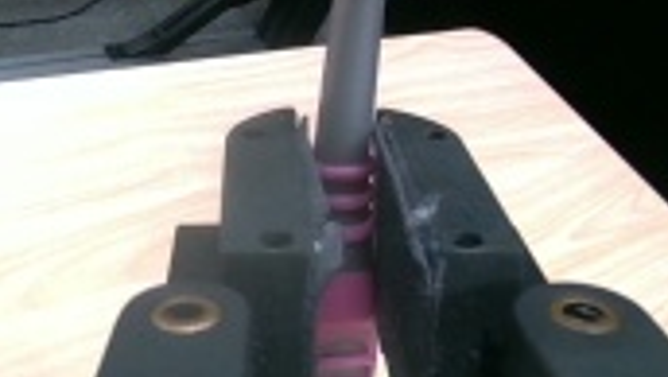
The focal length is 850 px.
[request] Say the depth of the surface at (x=285, y=192). (Unit: cm) Say it as you would aloud.
[reply] nine centimetres
[request] What's the camera's distance to the surface at (x=207, y=355), in cm? Say it as you would aloud.
[reply] seven centimetres
[request] How far is the surface at (x=370, y=332) away from the surface at (x=219, y=95), in cm? Say it as you would aloud.
[reply] thirty-five centimetres
